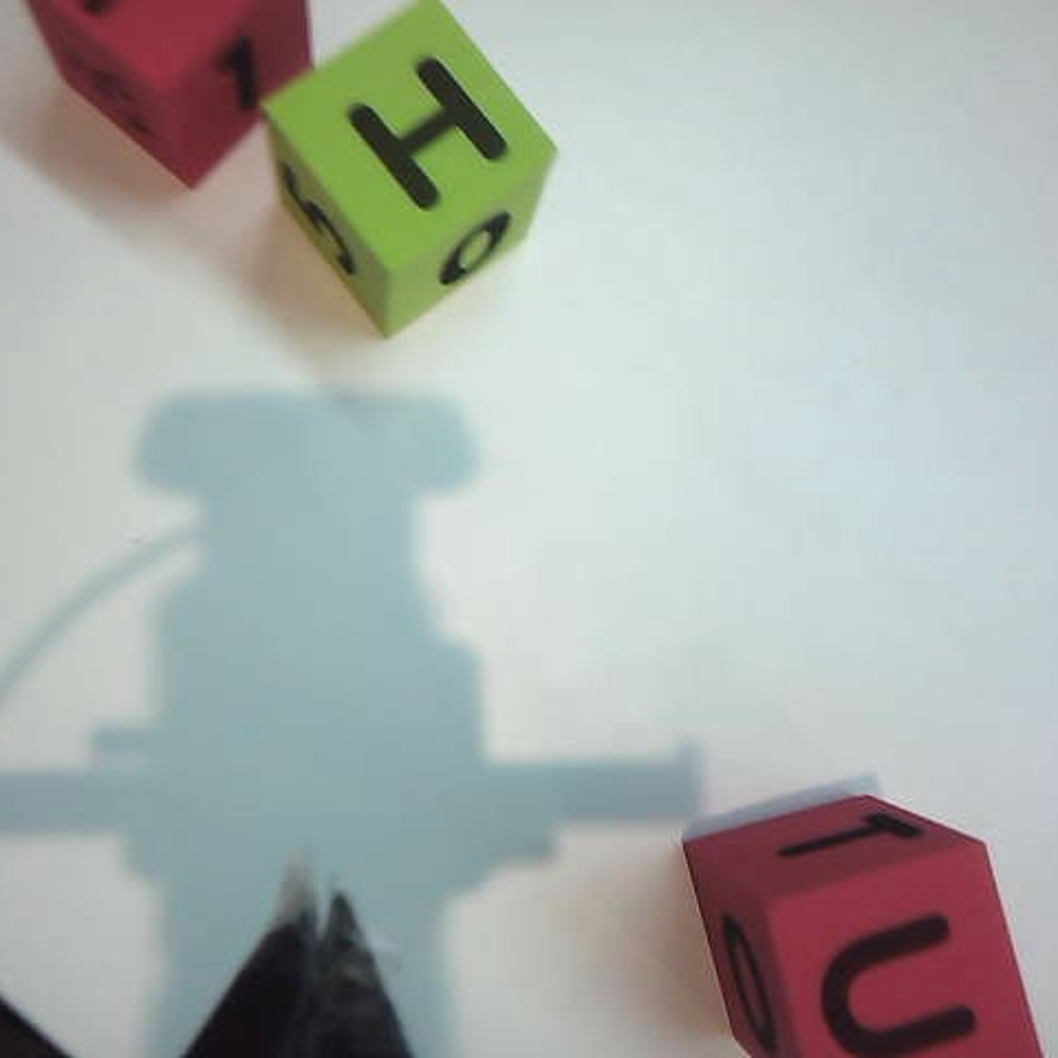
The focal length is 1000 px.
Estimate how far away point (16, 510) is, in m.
0.266
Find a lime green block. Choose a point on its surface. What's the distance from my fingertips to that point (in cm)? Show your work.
Where the fingertips would meet: pixel (320, 916), depth ~ 9.6 cm
Lime green block: pixel (413, 164), depth ~ 23.3 cm
Ahead = object depth - fingertip depth = 23.3 - 9.6 = 13.7 cm
Right of the fingertips ~ 0.9 cm
Down from the fingertips ~ -12.1 cm
Straight-line distance = sqrt(ahead**2 + right**2 + down**2) = sqrt(13.7**2 + 0.9**2 + (-12.1)**2) = 18.3 cm
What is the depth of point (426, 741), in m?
0.263
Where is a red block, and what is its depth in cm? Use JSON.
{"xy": [854, 915], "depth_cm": 21.0}
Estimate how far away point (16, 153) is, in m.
0.279
